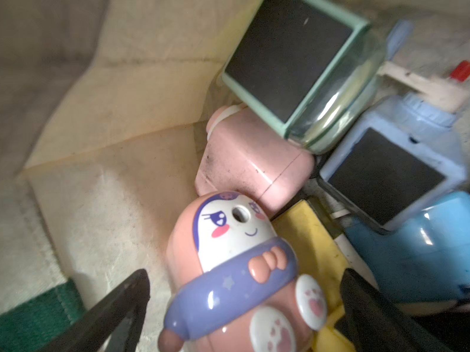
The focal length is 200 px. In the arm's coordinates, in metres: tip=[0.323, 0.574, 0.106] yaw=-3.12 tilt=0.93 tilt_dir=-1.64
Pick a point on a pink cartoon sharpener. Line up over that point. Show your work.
Pink cartoon sharpener: pixel (236, 261)
Spot straight below the gripper: (246, 285)
Error right in the picture ≈ -0.007 m
Error up in the picture ≈ 0.008 m
Picture right, in the arm's axes = (cos(yaw), sin(yaw)) = (cos(-3.12), sin(-3.12)) = (-1.000, -0.022)
Picture up, in the arm's axes = (-sin(yaw), cos(yaw)) = (0.022, -1.000)
Move = error right × picture right + error up × picture up = -0.007 × (-1.000, -0.022) + 0.008 × (0.022, -1.000) = (0.007, -0.008) m
Target = tip + move = (0.323, 0.574) + (0.007, -0.008) = (0.330, 0.566) m
Length of the move = √(0.007² + (-0.008)²) = 0.011 m
Already lined up (within 0.02 m)? 0.011 < 0.02, so yes
